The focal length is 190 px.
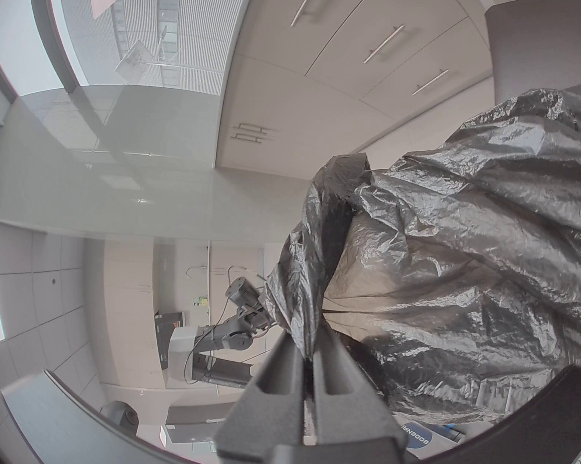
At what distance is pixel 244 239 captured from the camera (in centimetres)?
115.0

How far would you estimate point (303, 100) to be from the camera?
1.926 feet

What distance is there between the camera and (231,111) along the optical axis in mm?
644

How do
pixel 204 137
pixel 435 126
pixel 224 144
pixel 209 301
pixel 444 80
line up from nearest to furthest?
pixel 444 80 → pixel 435 126 → pixel 224 144 → pixel 204 137 → pixel 209 301

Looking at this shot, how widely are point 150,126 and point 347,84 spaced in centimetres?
117.8

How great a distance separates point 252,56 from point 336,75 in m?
0.260

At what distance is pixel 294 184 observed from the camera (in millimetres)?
1319

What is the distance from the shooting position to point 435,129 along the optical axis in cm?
58.5

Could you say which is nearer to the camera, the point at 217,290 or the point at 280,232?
the point at 280,232

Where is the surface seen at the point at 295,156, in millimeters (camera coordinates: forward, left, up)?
(1012, -25, 419)

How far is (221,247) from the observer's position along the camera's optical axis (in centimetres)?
248.8

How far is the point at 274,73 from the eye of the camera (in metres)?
0.472

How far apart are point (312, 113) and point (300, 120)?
66 millimetres

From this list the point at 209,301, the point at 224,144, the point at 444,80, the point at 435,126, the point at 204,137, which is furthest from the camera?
the point at 209,301

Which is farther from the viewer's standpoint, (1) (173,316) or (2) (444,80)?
(1) (173,316)

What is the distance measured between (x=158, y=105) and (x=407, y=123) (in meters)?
1.485

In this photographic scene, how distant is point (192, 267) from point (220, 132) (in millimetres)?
2438

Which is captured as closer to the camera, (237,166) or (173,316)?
(237,166)

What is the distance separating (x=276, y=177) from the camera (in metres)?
1.267

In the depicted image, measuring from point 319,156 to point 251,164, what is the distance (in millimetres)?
416

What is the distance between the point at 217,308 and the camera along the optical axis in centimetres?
241.2

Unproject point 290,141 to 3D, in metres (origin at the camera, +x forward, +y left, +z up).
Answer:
(0.862, 0.002, 0.436)

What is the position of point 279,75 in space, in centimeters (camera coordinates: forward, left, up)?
(47.7, 4.4, 47.9)
